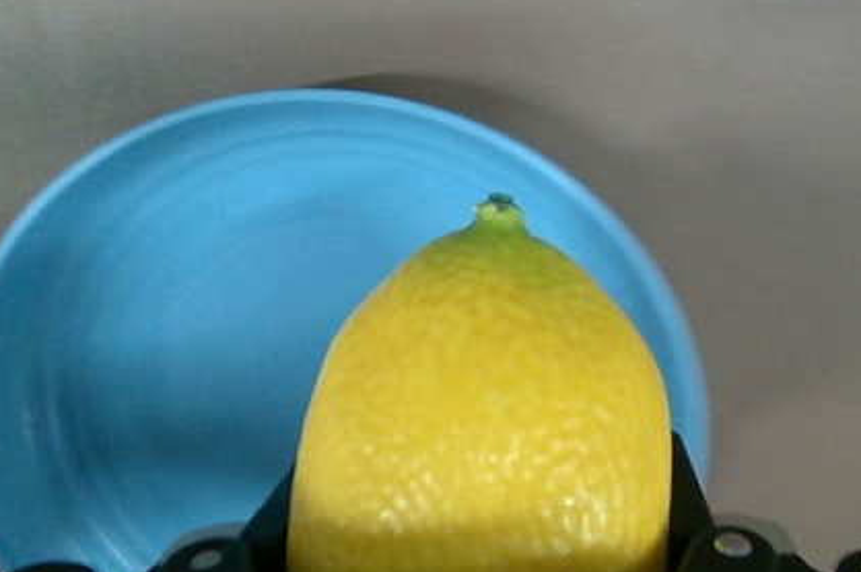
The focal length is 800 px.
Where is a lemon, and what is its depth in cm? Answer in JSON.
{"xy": [483, 449], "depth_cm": 10.6}
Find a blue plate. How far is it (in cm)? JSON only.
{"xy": [132, 317], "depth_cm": 21.2}
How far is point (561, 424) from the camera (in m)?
0.11
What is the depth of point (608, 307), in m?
0.13
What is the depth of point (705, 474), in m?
0.23
